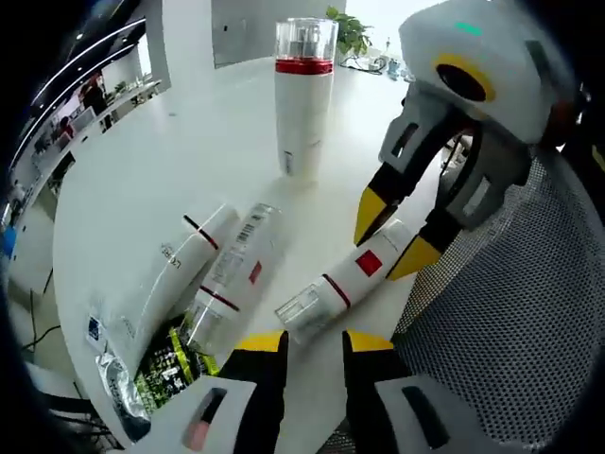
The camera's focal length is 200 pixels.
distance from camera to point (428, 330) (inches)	5.2
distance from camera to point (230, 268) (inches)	4.9
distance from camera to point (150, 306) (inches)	4.4
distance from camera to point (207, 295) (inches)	4.5
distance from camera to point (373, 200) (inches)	5.2
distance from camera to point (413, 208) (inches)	7.9
